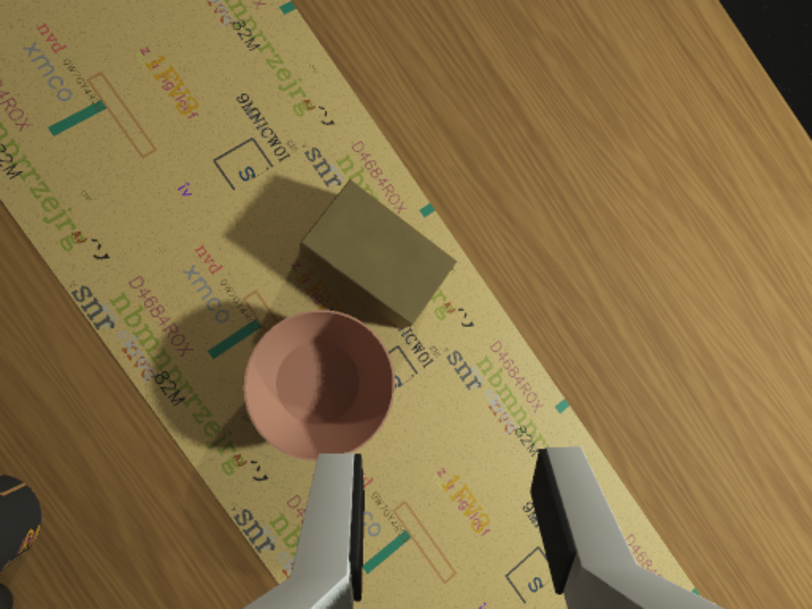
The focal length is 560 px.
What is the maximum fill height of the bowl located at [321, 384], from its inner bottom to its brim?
0.033 m

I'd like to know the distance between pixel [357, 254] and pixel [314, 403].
0.099 m

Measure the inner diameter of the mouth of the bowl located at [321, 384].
0.085 m

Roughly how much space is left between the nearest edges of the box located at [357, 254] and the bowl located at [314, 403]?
0.018 m

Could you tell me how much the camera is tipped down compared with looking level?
77 deg

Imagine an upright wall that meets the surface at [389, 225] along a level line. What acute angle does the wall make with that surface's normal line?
0 deg

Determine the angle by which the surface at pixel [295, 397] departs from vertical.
90 deg

